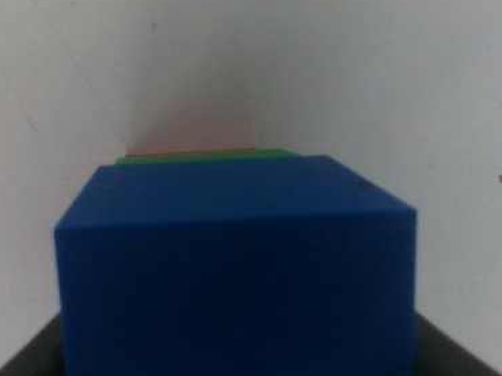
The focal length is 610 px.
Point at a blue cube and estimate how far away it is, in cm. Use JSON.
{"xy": [236, 259], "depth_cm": 8.6}
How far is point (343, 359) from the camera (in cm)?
8.9
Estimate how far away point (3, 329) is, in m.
0.229
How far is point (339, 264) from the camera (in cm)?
8.9
